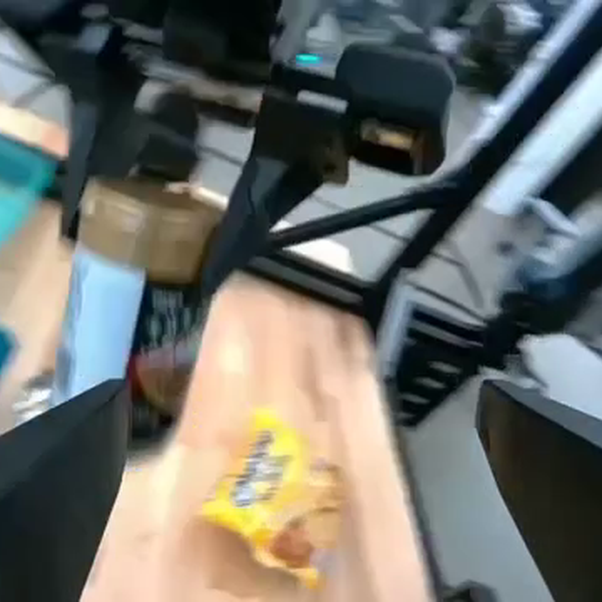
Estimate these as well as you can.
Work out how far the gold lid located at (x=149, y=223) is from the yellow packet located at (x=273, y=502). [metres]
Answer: About 0.33 metres.
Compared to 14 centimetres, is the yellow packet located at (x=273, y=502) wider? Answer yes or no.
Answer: No.
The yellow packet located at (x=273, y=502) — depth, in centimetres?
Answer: About 45 centimetres.
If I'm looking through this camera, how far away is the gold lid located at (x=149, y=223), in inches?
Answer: About 7 inches.
